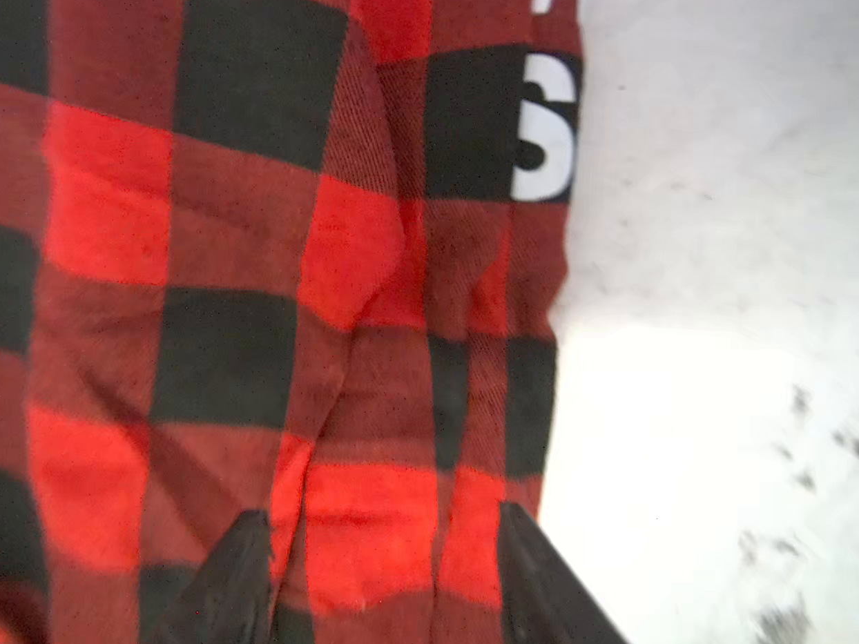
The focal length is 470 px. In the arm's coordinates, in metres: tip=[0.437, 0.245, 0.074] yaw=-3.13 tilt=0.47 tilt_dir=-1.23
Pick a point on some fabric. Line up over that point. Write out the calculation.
Fabric: pixel (239, 275)
Spot straight below the gripper: (396, 443)
Gap right in the image ≈ -0.042 m
Gap up in the image ≈ 0.047 m
Image right, in the arm's axes = (cos(yaw), sin(yaw)) = (cos(-3.13), sin(-3.13)) = (-1.000, -0.012)
Image up, in the arm's axes = (-sin(yaw), cos(yaw)) = (0.012, -1.000)
Move = gap right × image right + gap up × image up = -0.042 × (-1.000, -0.012) + 0.047 × (0.012, -1.000) = (0.043, -0.046) m
New position = tip + move = (0.437, 0.245) + (0.043, -0.046) = (0.480, 0.199) m
Distance to move = √(0.043² + (-0.046)²) = 0.063 m
Lined up to begin with (within 0.02 m)? 0.063 ≥ 0.02, so no
